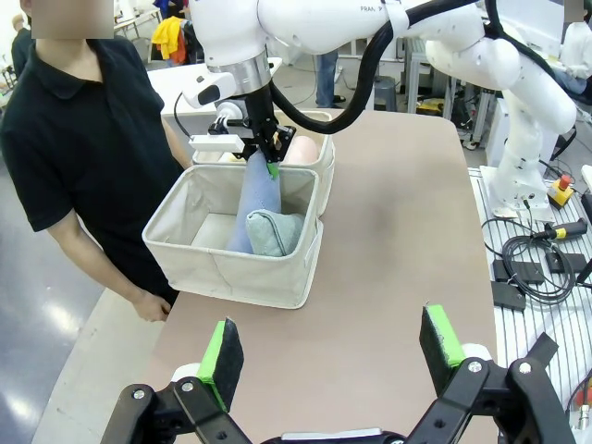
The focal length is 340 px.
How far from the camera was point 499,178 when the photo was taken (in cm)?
87.6

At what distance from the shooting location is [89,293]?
170.0cm

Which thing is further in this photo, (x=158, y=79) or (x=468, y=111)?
(x=468, y=111)

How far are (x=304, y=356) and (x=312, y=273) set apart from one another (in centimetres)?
15.8

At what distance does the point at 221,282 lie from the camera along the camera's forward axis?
56.2 centimetres

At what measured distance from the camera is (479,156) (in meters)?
2.276

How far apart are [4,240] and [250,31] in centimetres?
304.2

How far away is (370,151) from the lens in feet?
2.893

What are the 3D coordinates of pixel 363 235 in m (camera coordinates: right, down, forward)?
(0.143, 0.019, 0.680)

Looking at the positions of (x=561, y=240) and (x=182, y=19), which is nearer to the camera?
(x=561, y=240)

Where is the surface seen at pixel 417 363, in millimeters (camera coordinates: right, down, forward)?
(199, 223, 483)

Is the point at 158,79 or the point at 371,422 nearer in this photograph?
the point at 371,422

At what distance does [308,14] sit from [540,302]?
2.602ft

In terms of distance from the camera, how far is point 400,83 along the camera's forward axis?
2.771 metres

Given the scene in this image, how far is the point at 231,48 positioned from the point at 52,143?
14.76 inches

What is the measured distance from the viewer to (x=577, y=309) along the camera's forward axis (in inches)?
24.48

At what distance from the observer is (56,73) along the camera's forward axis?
43.1 cm
